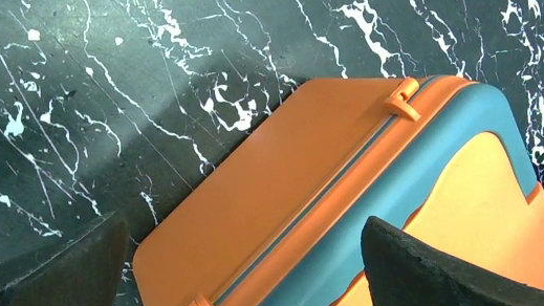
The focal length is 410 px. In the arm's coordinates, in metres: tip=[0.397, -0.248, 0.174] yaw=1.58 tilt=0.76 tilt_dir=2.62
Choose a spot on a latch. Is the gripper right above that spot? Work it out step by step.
Latch: pixel (397, 105)
Where the gripper would land: (149, 150)
Error right in the picture ≈ 0.092 m
Error up in the picture ≈ 0.038 m
Picture right, in the arm's axes = (cos(yaw), sin(yaw)) = (cos(1.58), sin(1.58)) = (-0.009, 1.000)
Picture up, in the arm's axes = (-sin(yaw), cos(yaw)) = (-1.000, -0.009)
Move = error right × picture right + error up × picture up = 0.092 × (-0.009, 1.000) + 0.038 × (-1.000, -0.009) = (-0.039, 0.092) m
New position = tip + move = (0.397, -0.248) + (-0.039, 0.092) = (0.358, -0.156) m
Distance to move = √((-0.039)² + 0.092²) = 0.100 m
Lined up (within 0.02 m)? 0.100 ≥ 0.02, so no
